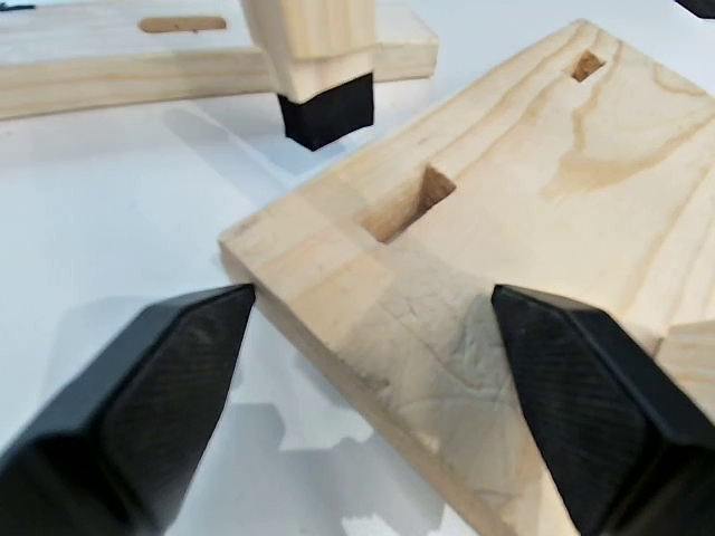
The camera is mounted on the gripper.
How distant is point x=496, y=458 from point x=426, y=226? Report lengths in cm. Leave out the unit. 6.8
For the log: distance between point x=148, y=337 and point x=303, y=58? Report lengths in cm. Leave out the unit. 9.7
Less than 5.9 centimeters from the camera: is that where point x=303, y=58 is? no
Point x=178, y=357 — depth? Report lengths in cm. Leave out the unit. 6.5
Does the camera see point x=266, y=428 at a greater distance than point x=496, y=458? yes
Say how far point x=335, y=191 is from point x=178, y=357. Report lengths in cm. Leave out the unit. 7.1
